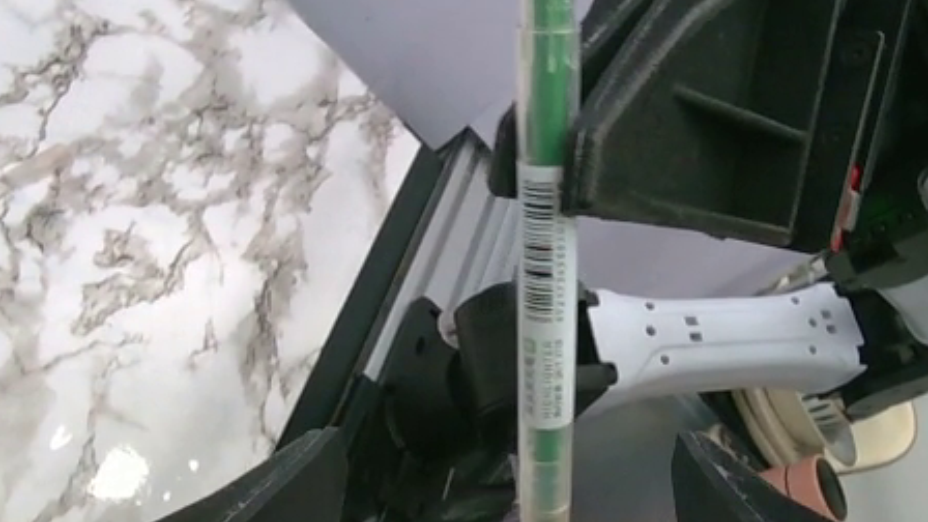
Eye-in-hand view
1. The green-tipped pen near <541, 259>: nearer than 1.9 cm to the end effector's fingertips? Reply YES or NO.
NO
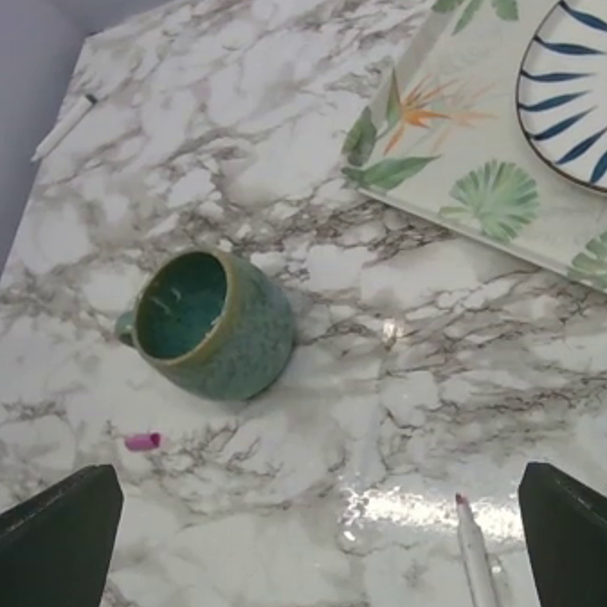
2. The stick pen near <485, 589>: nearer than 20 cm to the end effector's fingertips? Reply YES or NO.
NO
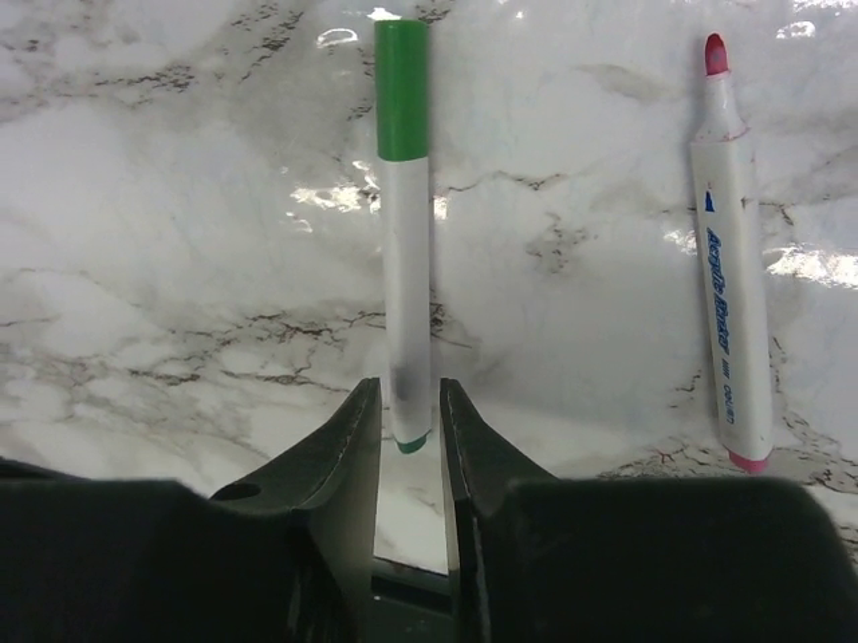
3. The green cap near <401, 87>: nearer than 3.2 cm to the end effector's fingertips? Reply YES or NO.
NO
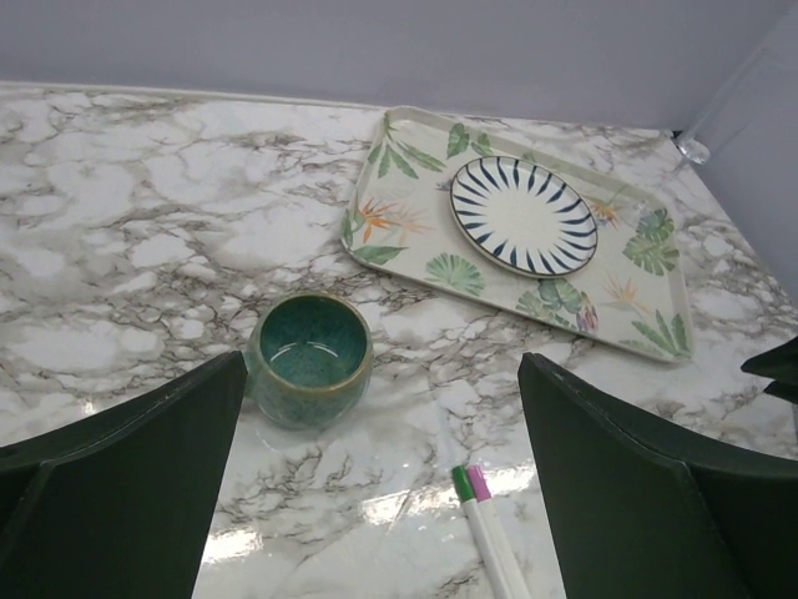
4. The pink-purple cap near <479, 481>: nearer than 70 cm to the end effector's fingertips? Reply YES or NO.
YES
